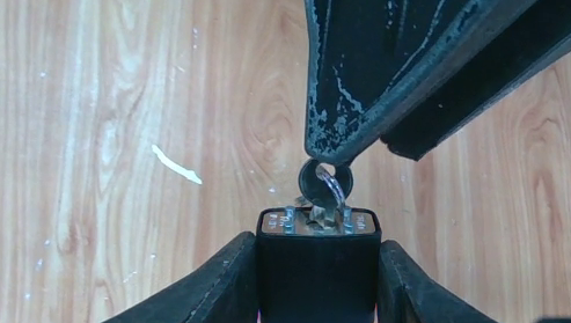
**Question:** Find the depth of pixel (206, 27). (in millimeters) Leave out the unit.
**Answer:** 310

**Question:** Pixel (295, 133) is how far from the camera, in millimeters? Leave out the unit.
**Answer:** 308

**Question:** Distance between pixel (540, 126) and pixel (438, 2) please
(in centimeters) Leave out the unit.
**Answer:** 29.5

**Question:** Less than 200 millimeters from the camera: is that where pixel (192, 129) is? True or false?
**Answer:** False.

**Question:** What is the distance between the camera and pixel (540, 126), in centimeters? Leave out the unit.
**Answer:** 34.3

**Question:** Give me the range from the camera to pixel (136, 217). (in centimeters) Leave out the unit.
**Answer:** 28.2

